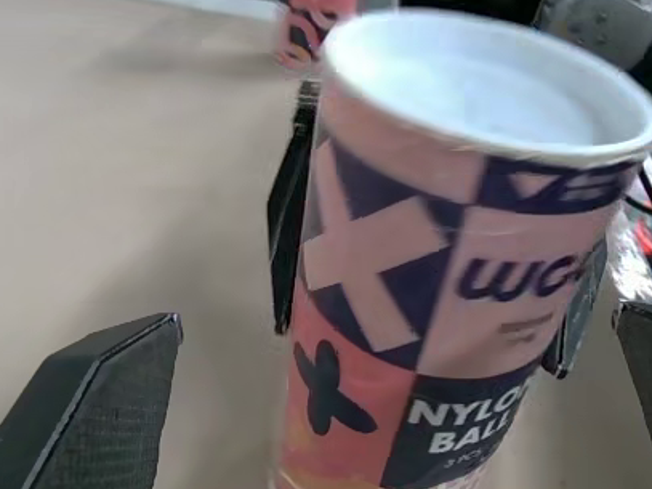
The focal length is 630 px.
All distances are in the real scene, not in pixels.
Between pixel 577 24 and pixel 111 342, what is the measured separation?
0.942ft

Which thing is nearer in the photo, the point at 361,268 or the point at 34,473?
the point at 34,473

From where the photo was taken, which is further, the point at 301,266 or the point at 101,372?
the point at 301,266

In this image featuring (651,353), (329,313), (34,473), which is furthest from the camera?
(329,313)

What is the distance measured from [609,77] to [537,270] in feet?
0.153

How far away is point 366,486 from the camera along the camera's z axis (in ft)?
0.479

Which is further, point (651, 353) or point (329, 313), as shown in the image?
point (329, 313)

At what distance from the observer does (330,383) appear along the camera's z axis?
135mm

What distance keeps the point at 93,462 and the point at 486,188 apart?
6.7 centimetres

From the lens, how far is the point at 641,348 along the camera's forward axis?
95mm

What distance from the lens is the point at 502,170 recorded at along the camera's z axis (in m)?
0.097

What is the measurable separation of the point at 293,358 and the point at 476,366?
0.046 metres

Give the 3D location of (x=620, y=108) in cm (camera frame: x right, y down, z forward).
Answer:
(5.6, -2.6, 11.7)

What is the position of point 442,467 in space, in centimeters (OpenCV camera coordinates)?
(2.7, 5.1, 14.1)

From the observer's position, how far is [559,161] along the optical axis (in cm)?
9.5

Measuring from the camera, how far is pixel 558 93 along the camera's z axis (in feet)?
0.418

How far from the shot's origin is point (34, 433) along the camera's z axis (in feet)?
0.212

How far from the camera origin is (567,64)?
133 millimetres

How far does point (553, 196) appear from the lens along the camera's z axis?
10.0 centimetres

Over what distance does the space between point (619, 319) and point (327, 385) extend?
0.203 ft

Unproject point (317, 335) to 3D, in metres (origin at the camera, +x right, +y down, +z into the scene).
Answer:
(-0.002, 0.019, 0.133)

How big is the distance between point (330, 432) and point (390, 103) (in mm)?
78

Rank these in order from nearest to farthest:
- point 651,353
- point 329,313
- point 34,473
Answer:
point 34,473 < point 651,353 < point 329,313
